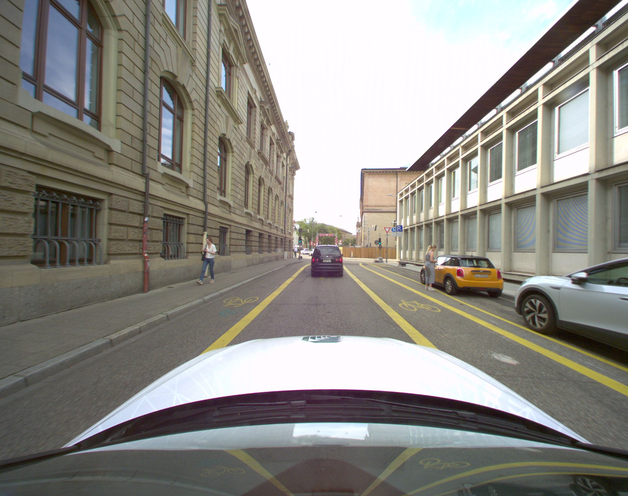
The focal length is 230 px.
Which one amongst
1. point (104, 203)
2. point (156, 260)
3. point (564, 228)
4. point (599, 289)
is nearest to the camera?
point (599, 289)

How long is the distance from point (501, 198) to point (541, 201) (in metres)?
2.29

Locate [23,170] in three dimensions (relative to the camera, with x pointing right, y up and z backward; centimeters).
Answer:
(-540, 138, -430)

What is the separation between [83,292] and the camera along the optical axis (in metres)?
5.28

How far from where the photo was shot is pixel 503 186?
1190 centimetres

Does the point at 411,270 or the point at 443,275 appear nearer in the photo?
the point at 443,275

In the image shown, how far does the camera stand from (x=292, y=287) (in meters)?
9.39

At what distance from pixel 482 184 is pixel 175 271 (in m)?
16.3

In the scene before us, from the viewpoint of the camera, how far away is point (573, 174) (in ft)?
28.9

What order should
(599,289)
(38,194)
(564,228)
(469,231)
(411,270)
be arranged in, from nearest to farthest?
(599,289)
(38,194)
(564,228)
(469,231)
(411,270)

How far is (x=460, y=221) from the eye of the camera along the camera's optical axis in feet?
51.6

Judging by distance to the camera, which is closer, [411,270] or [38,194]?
[38,194]

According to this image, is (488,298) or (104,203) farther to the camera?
(488,298)

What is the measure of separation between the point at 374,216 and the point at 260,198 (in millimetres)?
32308

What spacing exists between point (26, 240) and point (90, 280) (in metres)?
1.44

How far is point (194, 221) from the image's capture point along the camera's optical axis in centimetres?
996

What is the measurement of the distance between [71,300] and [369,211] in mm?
47332

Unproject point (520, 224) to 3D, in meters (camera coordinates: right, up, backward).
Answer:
(9.71, 1.04, -11.32)

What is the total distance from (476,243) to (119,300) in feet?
55.1

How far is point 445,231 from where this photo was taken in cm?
1769

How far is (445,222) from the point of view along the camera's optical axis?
58.3ft

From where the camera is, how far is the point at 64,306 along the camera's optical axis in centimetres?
491

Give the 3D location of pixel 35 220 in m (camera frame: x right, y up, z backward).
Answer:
(-5.32, 0.48, -4.41)
